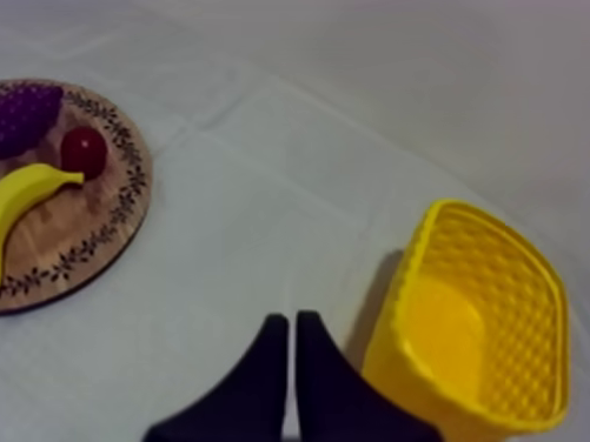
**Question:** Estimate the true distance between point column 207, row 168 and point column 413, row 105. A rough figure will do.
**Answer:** approx. 30 cm

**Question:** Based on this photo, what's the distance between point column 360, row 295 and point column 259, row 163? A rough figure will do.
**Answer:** approx. 19 cm

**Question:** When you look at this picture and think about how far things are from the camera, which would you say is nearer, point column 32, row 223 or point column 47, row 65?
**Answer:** point column 32, row 223

